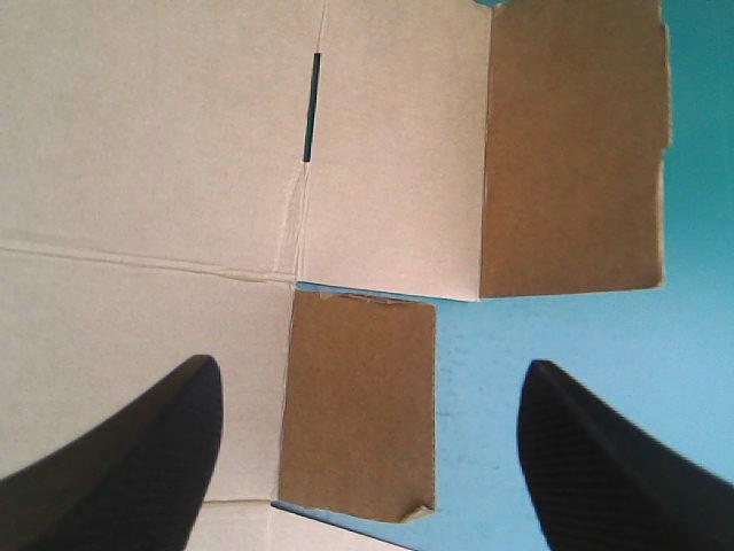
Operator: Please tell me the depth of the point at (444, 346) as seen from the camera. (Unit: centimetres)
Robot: 30.5 centimetres
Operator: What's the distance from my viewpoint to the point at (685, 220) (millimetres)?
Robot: 372 millimetres
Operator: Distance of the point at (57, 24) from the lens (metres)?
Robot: 0.251 metres
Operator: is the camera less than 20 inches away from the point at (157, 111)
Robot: yep
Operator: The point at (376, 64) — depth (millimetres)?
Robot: 310 millimetres
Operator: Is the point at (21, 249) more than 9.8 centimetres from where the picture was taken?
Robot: yep
